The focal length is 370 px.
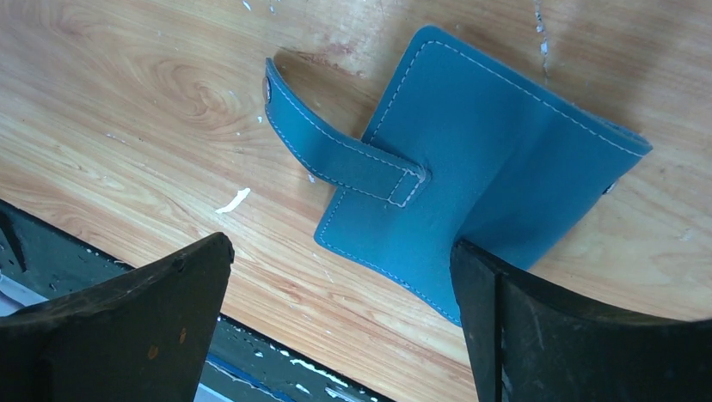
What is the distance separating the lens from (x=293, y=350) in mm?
263

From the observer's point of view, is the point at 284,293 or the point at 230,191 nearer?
the point at 230,191

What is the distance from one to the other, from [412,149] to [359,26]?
0.152ft

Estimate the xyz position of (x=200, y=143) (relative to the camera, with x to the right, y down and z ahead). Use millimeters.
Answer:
(-77, -29, 183)

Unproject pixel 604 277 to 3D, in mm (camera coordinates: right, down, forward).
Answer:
(98, 30, 145)

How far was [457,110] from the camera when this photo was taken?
0.117 m

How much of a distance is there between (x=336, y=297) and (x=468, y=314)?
0.334 ft

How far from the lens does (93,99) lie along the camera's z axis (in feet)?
0.637

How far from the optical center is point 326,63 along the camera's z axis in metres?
0.138

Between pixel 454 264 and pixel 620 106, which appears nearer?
pixel 620 106

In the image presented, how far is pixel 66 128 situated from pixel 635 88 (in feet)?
0.909

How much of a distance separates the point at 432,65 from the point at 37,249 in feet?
1.237

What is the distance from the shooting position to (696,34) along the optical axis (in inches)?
3.84

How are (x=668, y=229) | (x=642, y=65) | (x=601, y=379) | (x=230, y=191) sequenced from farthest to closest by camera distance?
(x=230, y=191) > (x=668, y=229) > (x=642, y=65) > (x=601, y=379)

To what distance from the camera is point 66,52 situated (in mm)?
183

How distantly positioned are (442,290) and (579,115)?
0.277ft

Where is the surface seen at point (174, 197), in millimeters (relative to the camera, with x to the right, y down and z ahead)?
(-106, -2, 215)

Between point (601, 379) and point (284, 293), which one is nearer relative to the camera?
point (601, 379)

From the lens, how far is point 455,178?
128mm

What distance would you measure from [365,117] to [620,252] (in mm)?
109

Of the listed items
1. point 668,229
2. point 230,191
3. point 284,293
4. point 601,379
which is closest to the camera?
point 601,379

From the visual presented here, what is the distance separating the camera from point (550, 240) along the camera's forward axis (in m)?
0.129

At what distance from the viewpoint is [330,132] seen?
12.4cm
